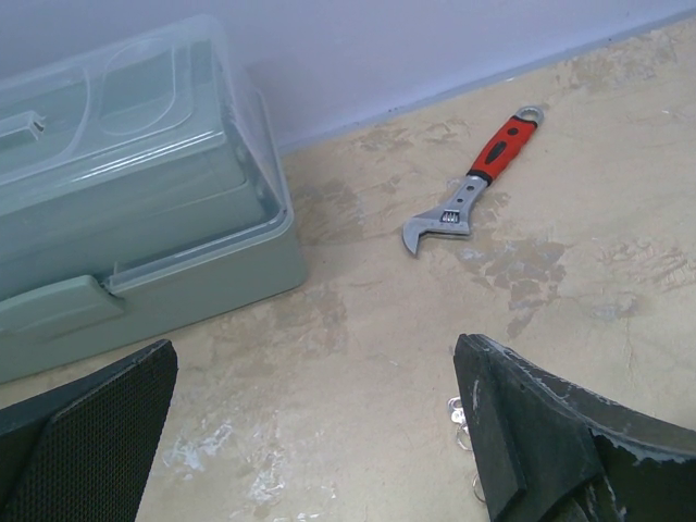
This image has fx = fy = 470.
Input: Is the spot at pixel (x=451, y=39) in front of the spot at pixel (x=70, y=330), as seen from the camera? True or false?
Output: false
Input: which is deeper the spot at pixel (x=604, y=99) or the spot at pixel (x=210, y=345)
Output: the spot at pixel (x=604, y=99)
Input: Estimate how far from the lens the spot at pixel (x=33, y=83) is. I need it in millimeters. Spell it out.
Output: four hundred eight millimetres
Input: how much further is the spot at pixel (x=620, y=280) than the spot at pixel (x=578, y=418) from the cam
I need it in millimeters. Spell it out.
Output: three hundred fifty-two millimetres
Input: The spot at pixel (x=578, y=418) is how far from the spot at pixel (x=451, y=39) (millimeters)? Spell it out.
Output: six hundred ten millimetres
